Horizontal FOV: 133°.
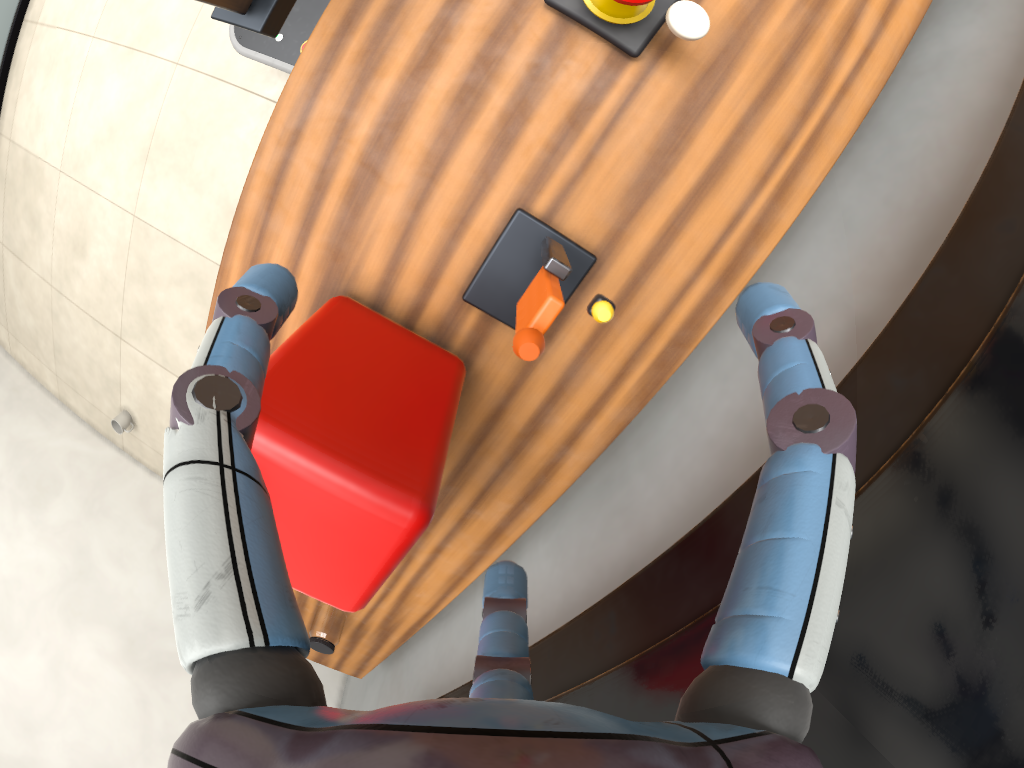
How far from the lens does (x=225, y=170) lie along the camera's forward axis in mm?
1105

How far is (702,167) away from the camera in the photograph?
43.1 cm

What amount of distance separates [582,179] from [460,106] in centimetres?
15.8

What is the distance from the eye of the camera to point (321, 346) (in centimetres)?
40.6

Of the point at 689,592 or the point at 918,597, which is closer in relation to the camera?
the point at 918,597

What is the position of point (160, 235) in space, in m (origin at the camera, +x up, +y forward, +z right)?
(0.551, 1.200, -1.305)

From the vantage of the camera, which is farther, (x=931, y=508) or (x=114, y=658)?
(x=114, y=658)

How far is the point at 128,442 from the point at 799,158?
2.834 meters

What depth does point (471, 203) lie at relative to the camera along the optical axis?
1.527 feet

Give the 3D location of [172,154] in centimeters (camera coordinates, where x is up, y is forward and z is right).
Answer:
(79.5, 105.4, -117.5)

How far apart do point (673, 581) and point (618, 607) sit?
7.5cm

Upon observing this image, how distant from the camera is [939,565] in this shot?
0.143m

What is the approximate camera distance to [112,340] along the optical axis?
142.2 cm

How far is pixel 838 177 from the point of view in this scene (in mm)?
495

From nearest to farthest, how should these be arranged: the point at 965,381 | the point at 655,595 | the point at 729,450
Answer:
the point at 965,381 → the point at 655,595 → the point at 729,450

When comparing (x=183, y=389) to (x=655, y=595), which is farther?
(x=655, y=595)

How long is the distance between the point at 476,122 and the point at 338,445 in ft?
1.175

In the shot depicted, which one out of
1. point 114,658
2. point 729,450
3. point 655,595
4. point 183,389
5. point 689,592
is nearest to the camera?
point 183,389

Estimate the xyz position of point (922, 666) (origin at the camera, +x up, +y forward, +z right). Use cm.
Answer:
(-14.7, 12.1, 21.3)

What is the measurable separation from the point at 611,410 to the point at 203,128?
1509 millimetres

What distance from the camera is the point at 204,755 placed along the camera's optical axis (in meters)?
0.025

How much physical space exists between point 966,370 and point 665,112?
0.391m

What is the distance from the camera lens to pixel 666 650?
0.295m
